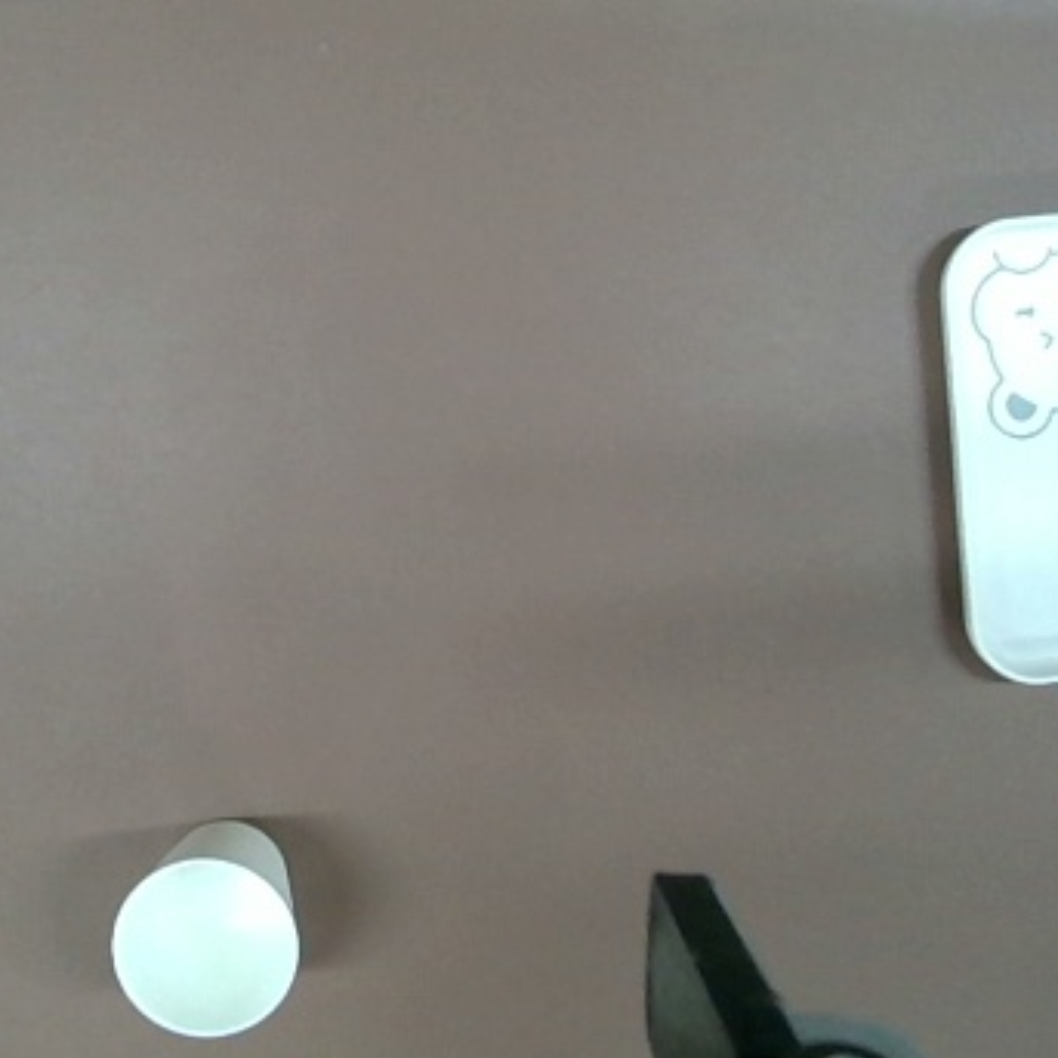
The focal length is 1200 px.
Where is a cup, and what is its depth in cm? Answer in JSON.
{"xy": [208, 936], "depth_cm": 49.5}
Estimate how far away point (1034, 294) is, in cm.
56.5
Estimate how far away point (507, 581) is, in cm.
57.3
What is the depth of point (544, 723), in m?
0.576
